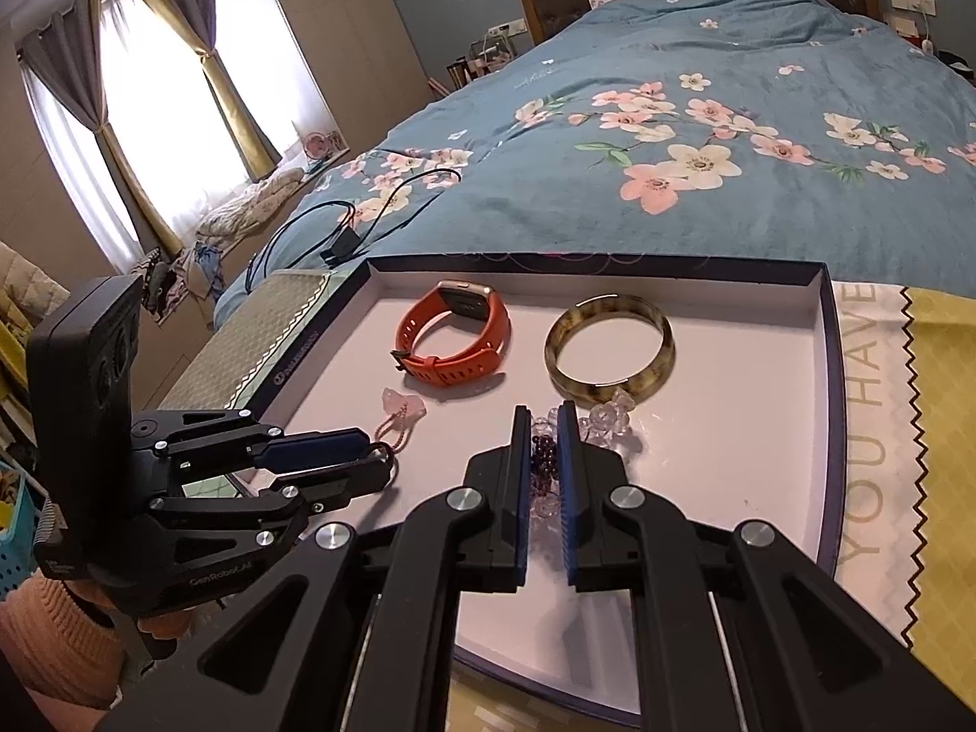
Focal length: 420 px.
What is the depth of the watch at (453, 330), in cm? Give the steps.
True span ~ 6.1 cm
Edges: (435, 386), (469, 282)
Span in the image = sqrt((469 - 435)**2 + (386 - 282)**2) = 109 px
Distance from the camera = focal length * true span / span in the image = 420 * 6.1 / 109 = 23.5 cm
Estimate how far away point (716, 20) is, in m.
1.166
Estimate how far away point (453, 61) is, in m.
2.385
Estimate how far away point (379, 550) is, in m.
0.070
